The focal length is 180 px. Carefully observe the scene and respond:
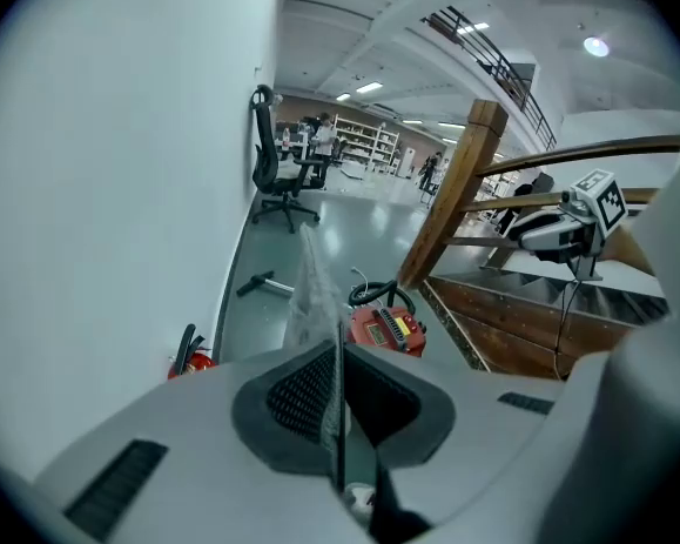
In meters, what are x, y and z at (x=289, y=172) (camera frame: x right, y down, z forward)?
(-0.409, -0.806, 1.269)

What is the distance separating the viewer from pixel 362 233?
72.94 inches

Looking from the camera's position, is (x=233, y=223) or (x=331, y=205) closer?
(x=233, y=223)

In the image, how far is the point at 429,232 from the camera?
1.037 m

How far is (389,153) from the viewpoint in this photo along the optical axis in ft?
14.363

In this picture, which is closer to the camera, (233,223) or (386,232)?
(233,223)

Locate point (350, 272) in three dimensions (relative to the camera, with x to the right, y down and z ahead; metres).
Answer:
(0.080, 0.000, 1.333)

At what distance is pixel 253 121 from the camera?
43.68 inches

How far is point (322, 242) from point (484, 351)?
56.35 inches

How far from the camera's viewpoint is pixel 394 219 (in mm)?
2442

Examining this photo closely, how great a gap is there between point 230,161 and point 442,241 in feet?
4.384

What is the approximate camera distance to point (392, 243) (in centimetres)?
184.3

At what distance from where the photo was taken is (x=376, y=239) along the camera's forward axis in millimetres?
1843

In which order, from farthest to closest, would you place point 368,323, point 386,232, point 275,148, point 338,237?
point 386,232, point 338,237, point 275,148, point 368,323

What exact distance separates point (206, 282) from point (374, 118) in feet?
18.685

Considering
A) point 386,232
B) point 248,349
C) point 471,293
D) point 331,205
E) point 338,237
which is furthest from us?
point 331,205

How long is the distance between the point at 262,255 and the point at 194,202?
2.597 ft

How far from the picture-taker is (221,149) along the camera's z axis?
60.4cm

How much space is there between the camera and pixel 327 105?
3672 mm

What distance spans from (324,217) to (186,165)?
5.320 feet

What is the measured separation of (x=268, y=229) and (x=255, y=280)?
2.285 ft

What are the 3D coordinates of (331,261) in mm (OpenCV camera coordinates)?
(-64, -83, 1373)

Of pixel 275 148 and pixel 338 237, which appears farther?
pixel 338 237
